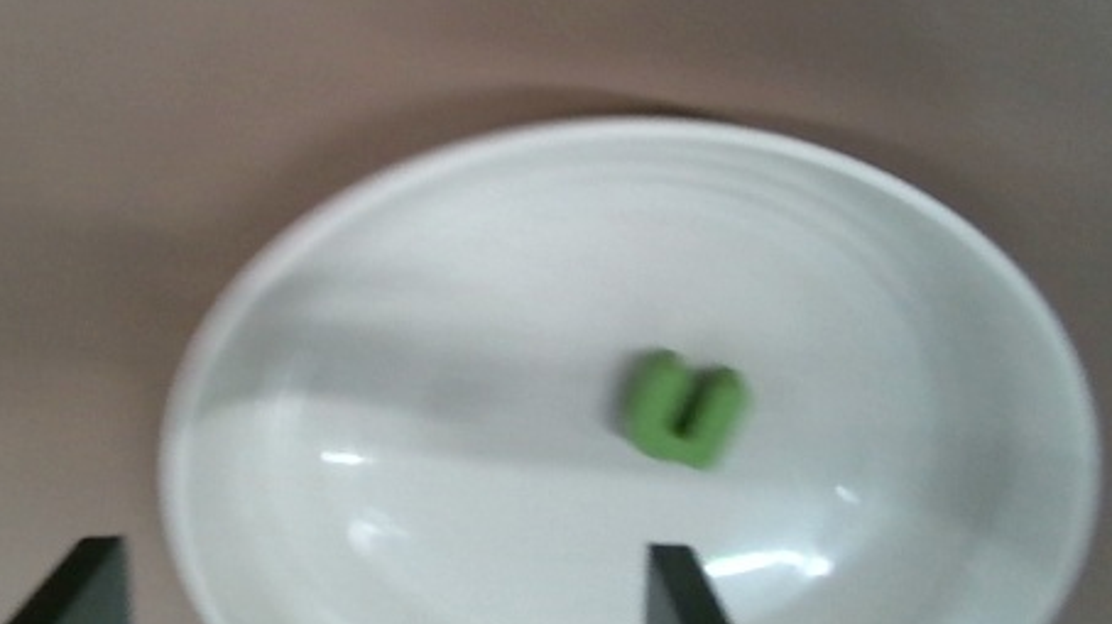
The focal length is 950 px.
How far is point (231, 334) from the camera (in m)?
0.193
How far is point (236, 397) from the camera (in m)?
0.208
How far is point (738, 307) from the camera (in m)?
0.204
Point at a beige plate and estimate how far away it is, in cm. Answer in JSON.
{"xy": [378, 441], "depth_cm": 22.5}
